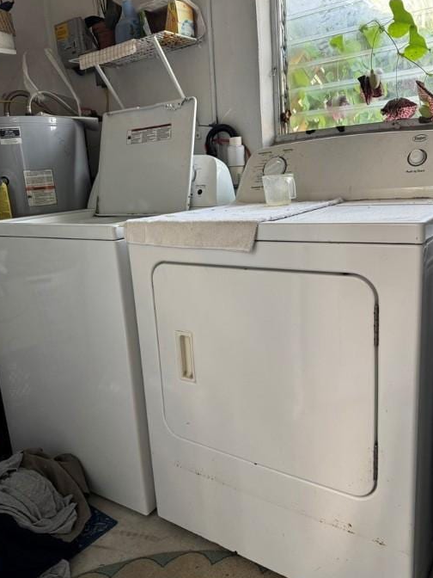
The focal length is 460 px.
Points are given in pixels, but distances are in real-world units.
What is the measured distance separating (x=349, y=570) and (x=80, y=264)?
107cm

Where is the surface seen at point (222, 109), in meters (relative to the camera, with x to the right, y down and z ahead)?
(0.03, -0.77, 1.96)

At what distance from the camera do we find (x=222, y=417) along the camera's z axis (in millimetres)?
1195

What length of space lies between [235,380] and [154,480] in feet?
1.83

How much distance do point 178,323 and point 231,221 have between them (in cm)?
33

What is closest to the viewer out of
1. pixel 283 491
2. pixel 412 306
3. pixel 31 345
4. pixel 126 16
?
pixel 412 306

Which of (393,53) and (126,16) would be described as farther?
(126,16)

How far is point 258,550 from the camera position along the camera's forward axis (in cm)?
124

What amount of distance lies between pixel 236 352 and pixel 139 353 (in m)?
0.39

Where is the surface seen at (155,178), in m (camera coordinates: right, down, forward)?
(-0.24, -0.43, 1.77)

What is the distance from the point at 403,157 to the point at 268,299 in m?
0.65

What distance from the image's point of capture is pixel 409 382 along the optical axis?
892mm

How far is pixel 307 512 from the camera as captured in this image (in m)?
1.11

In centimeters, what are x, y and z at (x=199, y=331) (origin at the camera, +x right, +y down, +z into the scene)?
(-4, 11, 118)

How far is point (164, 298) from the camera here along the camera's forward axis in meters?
1.23

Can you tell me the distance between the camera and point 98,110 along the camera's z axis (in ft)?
7.96

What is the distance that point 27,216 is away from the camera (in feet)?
6.54

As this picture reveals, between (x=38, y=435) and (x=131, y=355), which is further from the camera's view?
(x=38, y=435)

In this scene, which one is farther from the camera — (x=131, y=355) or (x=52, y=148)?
(x=52, y=148)

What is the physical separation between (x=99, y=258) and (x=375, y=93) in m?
1.15

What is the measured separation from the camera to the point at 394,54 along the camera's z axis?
1.63m

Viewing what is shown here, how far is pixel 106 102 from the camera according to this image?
2.38m

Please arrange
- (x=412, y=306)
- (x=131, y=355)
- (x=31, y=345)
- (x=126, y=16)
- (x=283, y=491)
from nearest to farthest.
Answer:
(x=412, y=306), (x=283, y=491), (x=131, y=355), (x=31, y=345), (x=126, y=16)
